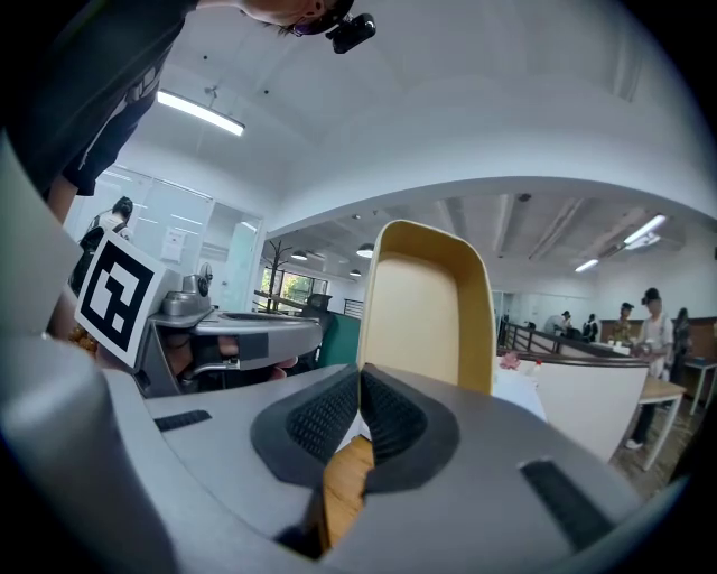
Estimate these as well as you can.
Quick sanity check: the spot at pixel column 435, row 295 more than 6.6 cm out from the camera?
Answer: yep
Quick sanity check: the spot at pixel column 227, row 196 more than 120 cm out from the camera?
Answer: yep
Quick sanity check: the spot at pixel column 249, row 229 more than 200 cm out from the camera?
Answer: yep
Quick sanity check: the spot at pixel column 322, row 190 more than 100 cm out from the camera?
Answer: yep
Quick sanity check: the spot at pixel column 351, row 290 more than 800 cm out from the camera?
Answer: nope
